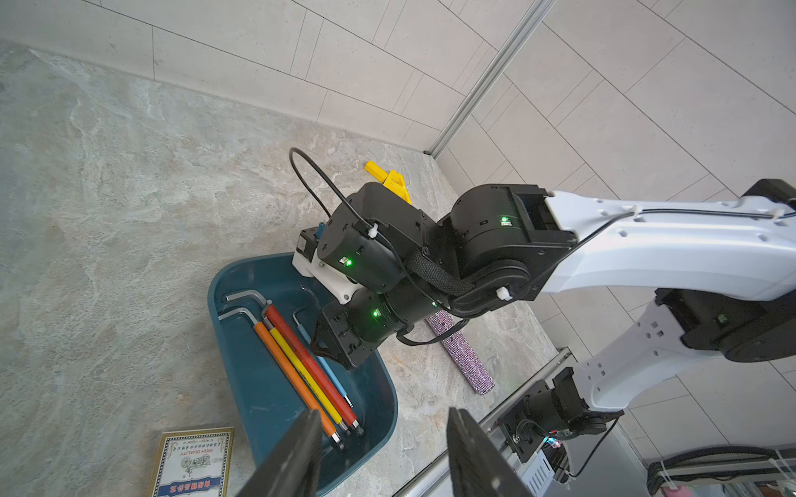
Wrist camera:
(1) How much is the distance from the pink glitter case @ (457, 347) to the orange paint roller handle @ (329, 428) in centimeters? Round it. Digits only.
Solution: 24
